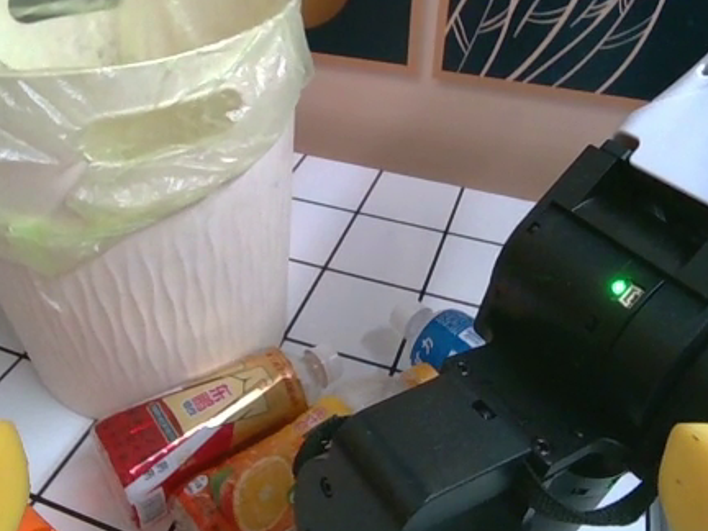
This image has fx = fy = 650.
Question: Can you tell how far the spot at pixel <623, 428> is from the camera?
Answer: I'd say 209 mm.

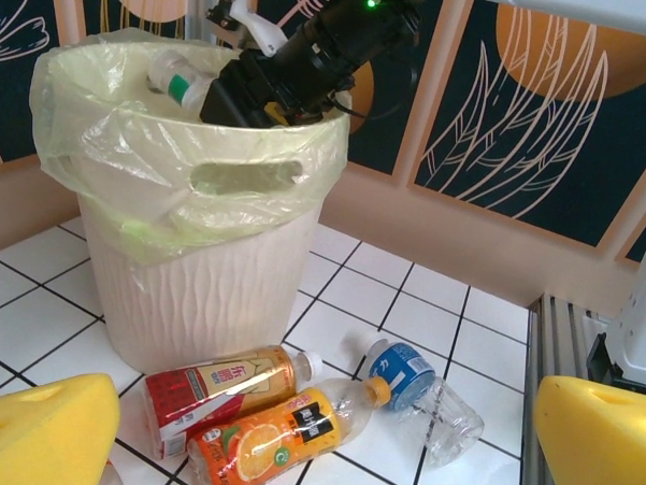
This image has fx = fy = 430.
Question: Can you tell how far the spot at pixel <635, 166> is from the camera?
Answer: I'd say 610 mm.

